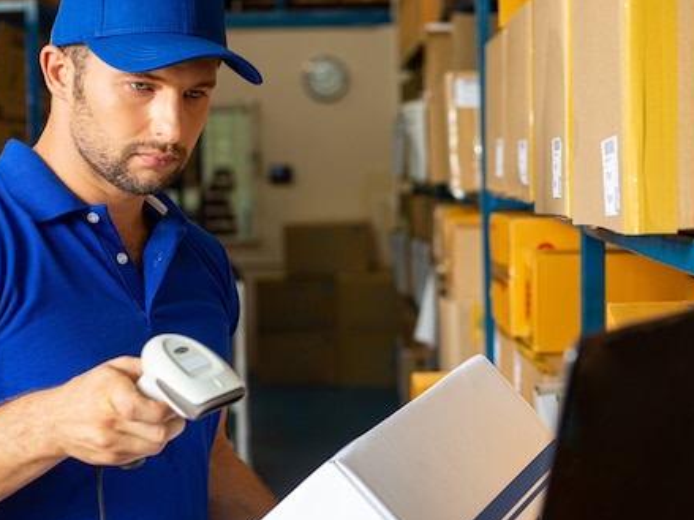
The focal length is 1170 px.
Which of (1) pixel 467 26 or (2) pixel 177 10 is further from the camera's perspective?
(1) pixel 467 26

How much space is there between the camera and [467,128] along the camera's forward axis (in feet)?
11.9

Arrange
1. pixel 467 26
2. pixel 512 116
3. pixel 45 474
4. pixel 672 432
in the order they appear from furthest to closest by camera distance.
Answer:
pixel 467 26 > pixel 512 116 > pixel 45 474 > pixel 672 432

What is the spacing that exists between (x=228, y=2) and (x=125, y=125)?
7.09 m

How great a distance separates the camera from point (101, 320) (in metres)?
1.59

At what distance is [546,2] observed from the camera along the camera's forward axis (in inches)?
75.5

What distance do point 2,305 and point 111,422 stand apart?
390mm

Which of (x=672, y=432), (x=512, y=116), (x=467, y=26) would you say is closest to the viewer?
(x=672, y=432)

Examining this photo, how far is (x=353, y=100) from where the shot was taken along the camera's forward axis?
28.6 ft

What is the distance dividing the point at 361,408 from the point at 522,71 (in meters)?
4.96

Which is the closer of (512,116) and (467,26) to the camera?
(512,116)

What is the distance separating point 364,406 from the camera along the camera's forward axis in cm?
711

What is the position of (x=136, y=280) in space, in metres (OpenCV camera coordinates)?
(-0.30, 0.03, 1.68)

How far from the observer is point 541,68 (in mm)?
2013

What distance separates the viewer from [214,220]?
8662 mm

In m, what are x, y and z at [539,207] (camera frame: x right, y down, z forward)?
(0.35, -0.09, 2.10)

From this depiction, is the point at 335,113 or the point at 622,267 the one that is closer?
the point at 622,267

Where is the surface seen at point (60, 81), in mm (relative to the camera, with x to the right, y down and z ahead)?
(-417, -260, 1718)

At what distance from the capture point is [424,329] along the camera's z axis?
461cm

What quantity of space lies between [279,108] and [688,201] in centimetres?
764

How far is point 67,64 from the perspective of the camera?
1.70 m

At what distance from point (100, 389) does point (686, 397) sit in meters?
0.64

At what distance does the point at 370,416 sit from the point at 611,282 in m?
4.70
